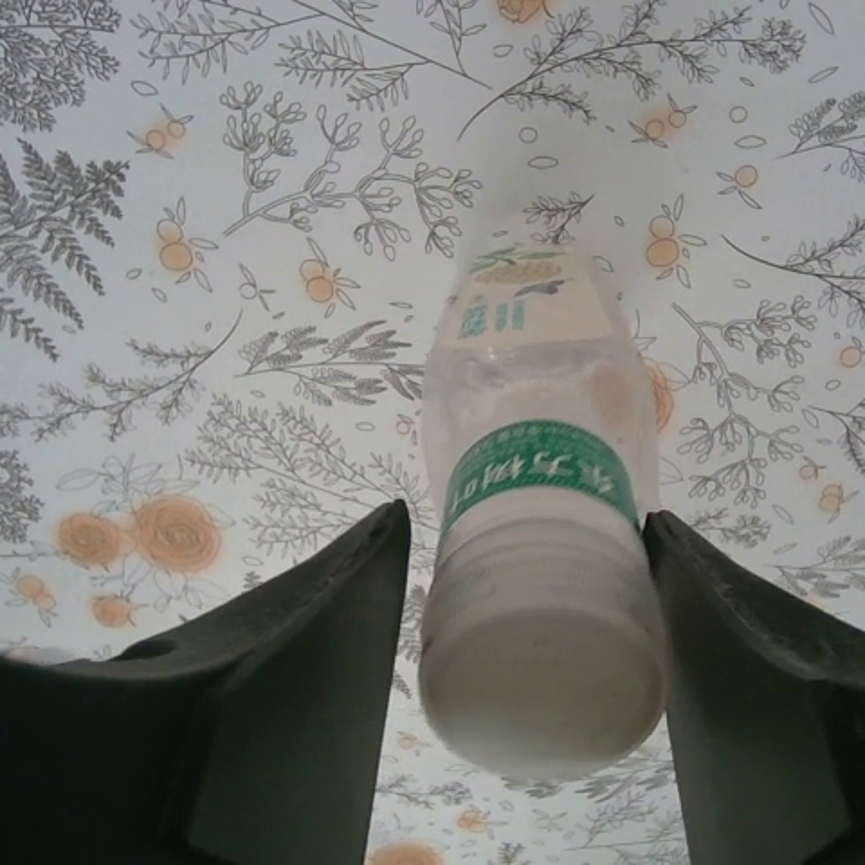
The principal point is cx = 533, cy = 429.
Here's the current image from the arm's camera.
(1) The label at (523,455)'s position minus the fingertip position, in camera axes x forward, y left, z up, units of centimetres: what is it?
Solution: (-1.0, 0.0, 1.4)
